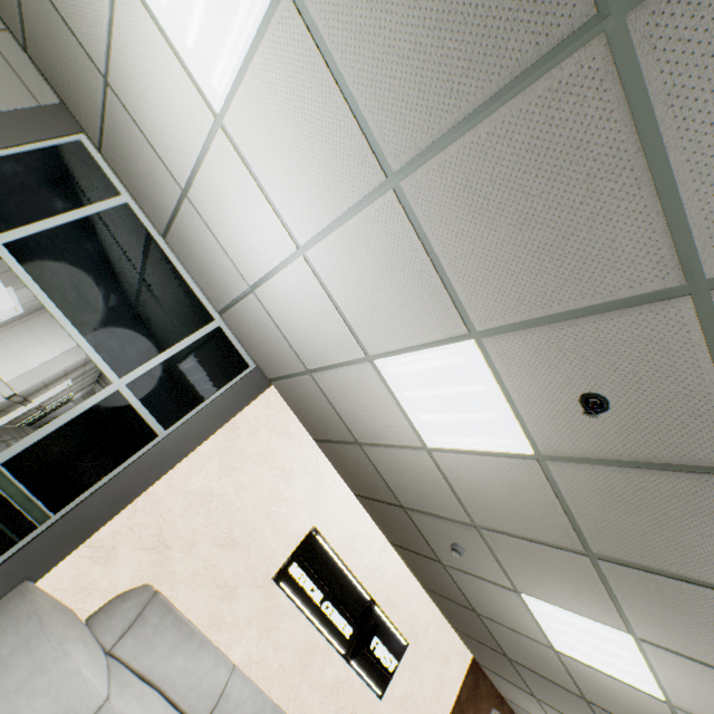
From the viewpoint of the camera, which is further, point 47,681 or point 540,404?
point 47,681

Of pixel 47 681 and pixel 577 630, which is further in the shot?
pixel 577 630

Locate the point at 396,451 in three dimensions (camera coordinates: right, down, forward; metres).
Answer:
(0.40, 0.94, 3.57)

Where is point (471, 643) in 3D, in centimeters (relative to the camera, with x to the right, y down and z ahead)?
(181, 453, 566)

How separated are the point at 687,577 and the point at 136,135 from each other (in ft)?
17.4

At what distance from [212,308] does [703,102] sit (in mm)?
4218

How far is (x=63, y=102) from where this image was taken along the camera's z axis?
11.8 feet

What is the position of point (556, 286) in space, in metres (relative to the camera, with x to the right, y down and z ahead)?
(0.96, -0.34, 1.71)

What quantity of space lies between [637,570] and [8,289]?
8.90 meters

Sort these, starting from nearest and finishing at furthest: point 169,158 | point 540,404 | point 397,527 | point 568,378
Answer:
1. point 568,378
2. point 540,404
3. point 169,158
4. point 397,527

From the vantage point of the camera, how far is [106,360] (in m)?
3.57

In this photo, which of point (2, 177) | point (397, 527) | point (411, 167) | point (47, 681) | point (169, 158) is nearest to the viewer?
point (411, 167)

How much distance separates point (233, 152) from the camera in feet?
8.27

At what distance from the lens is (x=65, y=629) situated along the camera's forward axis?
2641 millimetres

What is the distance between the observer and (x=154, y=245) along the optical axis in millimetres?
3992

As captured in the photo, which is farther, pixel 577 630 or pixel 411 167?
pixel 577 630

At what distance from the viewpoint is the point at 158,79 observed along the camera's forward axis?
2557mm

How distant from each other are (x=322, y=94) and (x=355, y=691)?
249 inches

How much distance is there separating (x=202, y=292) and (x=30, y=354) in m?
6.28

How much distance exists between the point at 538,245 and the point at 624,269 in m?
0.35

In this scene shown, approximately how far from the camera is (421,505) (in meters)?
3.94

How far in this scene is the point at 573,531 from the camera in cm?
265

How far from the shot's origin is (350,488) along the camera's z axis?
16.2 ft
